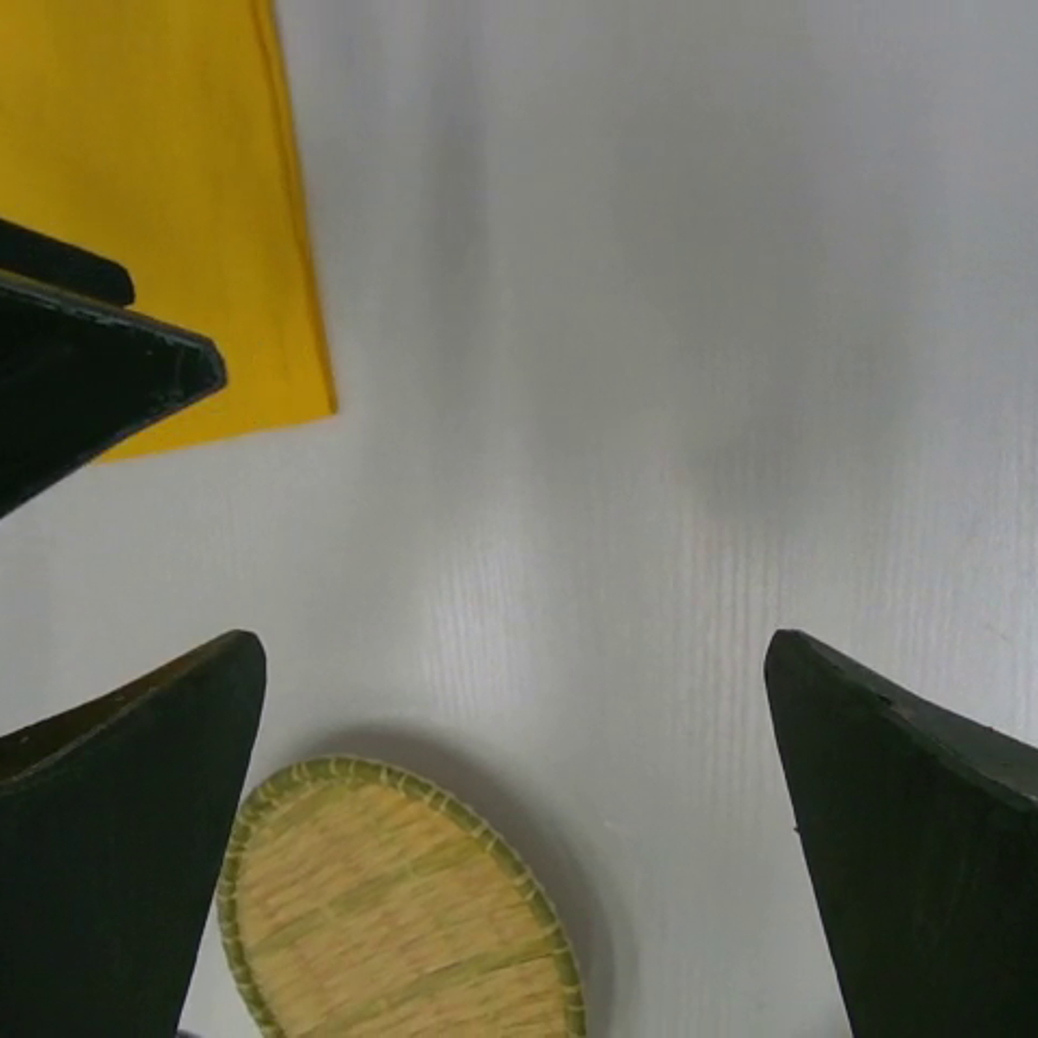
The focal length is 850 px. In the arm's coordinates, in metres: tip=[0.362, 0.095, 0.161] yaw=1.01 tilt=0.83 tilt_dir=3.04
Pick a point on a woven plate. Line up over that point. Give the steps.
Woven plate: pixel (377, 913)
Going straight down, the gripper lands at: (704, 531)
Offset right in the image ≈ -0.133 m
Offset up in the image ≈ -0.176 m
Image right, in the arm's axes = (cos(yaw), sin(yaw)) = (cos(1.01), sin(1.01)) = (0.532, 0.847)
Image up, in the arm's axes = (-sin(yaw), cos(yaw)) = (-0.847, 0.532)
Move = offset right · image right + offset up · image up = -0.133 · (0.532, 0.847) + (-0.176) · (-0.847, 0.532) = (0.078, -0.206) m
New position = tip + move = (0.362, 0.095) + (0.078, -0.206) = (0.440, -0.111) m
Length of the move = √(0.078² + (-0.206)²) = 0.220 m
Lined up already (within 0.02 m)? 0.220 ≥ 0.02, so no
